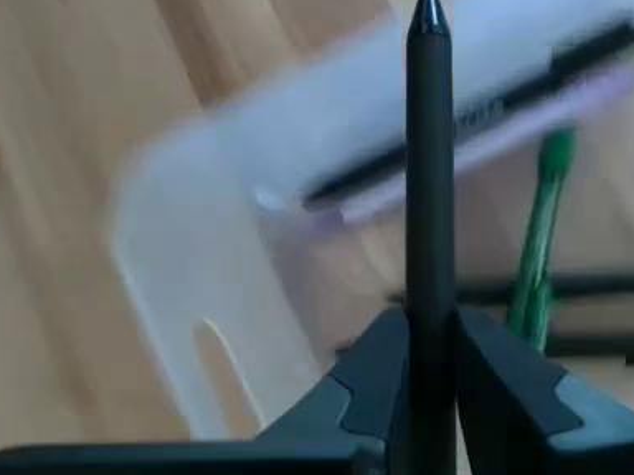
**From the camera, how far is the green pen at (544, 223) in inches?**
7.2

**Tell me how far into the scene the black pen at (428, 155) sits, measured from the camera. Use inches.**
3.9

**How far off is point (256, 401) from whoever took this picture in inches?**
8.4

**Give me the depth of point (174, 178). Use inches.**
9.0

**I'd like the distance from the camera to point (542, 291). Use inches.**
7.1

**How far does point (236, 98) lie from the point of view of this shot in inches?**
8.9

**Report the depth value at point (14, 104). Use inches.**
9.8

